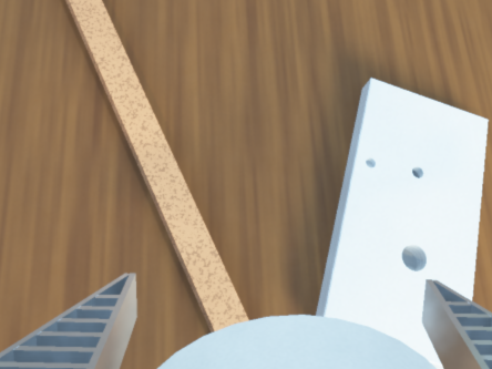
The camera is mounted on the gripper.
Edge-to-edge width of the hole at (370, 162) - 5 mm
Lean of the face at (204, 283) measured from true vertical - 90 degrees
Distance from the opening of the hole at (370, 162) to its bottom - 3 mm
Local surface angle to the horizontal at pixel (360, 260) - 0 degrees
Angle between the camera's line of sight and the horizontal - 67 degrees
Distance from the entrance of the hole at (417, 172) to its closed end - 5 mm
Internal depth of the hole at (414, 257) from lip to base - 10 mm
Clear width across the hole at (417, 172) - 6 mm
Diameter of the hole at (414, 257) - 12 mm
